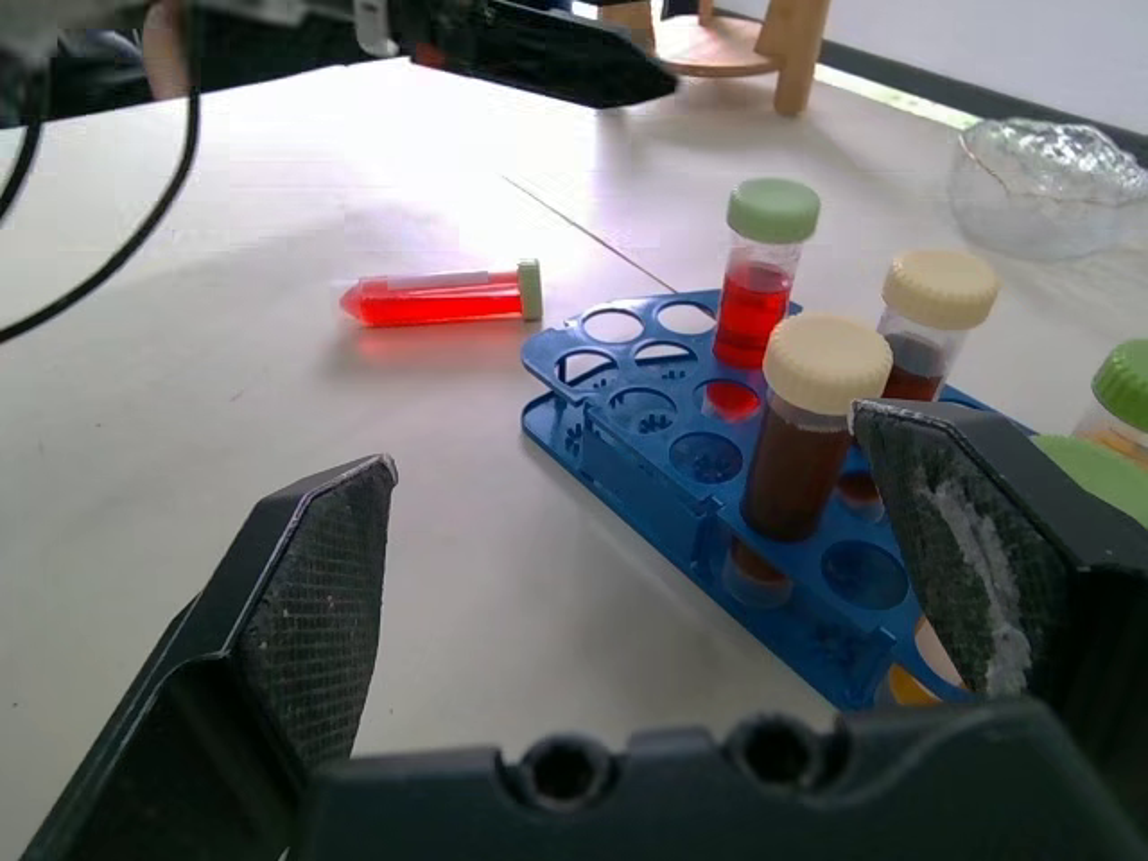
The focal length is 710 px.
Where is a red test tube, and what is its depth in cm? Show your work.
Location: (452, 296)
Edge pixels: (341, 298), (540, 290)
Size in the image = sqrt((540 - 341)^2 + (298 - 290)^2) = 199 px
Physical size: about 10.5 cm
Depth = focal length * physical size / size in the image = 710 * 10.5 / 199 = 37.5 cm
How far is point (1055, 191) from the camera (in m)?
0.455
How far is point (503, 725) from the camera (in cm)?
22.8
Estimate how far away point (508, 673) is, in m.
0.242
